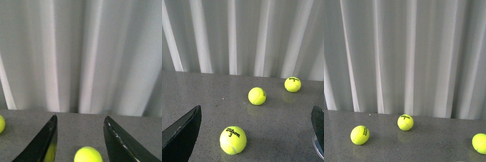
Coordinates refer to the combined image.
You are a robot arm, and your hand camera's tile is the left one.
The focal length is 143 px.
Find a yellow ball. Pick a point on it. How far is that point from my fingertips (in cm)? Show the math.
Where the fingertips would meet: pixel (77, 119), depth ≈ 10.0 cm
Yellow ball: pixel (88, 159), depth ≈ 31.5 cm
Ahead = object depth - fingertip depth = 31.5 - 10.0 = 21.5 cm
Right of the fingertips ≈ 4.1 cm
Down from the fingertips ≈ 13.8 cm
Distance = √(ahead² + right² + down²) = √(21.5² + 4.1² + 13.8²) = 25.9 cm
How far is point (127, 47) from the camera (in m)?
0.42
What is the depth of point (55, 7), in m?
0.34
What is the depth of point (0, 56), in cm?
41.4
